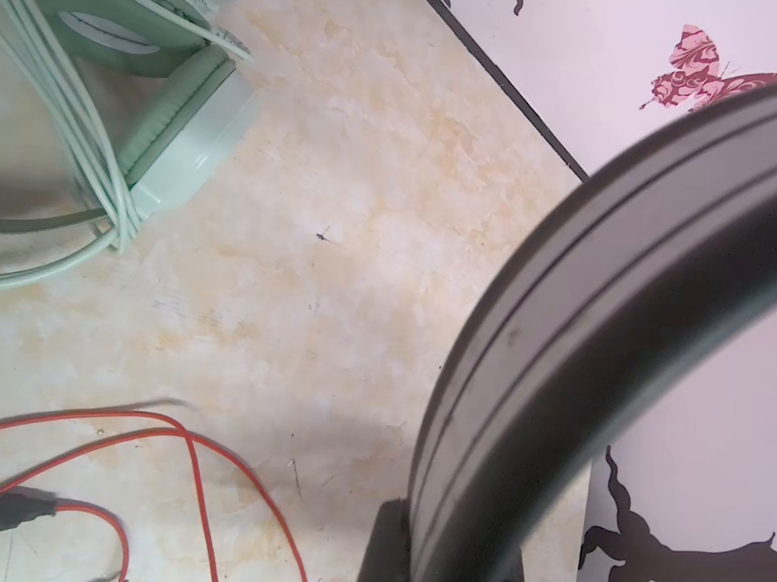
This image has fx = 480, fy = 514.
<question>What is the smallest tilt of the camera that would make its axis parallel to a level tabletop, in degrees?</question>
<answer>50 degrees.</answer>
